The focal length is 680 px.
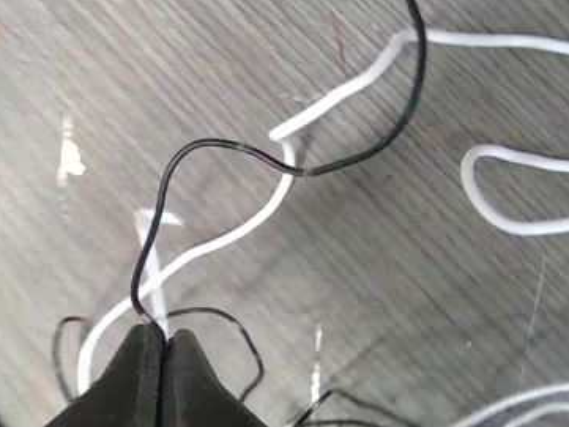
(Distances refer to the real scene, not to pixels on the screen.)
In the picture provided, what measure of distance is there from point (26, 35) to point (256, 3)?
0.081 metres

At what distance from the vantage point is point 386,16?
0.607ft

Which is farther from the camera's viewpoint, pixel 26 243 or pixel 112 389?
pixel 26 243

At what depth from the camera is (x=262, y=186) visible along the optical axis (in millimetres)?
202

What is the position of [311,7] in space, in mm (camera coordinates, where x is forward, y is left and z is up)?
(190, -6, 55)

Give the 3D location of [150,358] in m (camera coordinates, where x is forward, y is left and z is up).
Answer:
(0.117, 0.024, -0.025)

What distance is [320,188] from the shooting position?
19.7 centimetres

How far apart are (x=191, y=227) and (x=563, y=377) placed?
0.110m

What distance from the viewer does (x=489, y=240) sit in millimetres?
186

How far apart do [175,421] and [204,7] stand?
141mm

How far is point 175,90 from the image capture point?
0.205m

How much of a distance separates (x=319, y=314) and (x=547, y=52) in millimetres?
89

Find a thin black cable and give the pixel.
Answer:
(352, 156)

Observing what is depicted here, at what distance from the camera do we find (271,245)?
0.204m

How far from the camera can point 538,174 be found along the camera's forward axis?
180mm

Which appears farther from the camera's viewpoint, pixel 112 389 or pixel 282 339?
pixel 282 339

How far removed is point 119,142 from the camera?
214 mm

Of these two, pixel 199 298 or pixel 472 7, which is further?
pixel 199 298
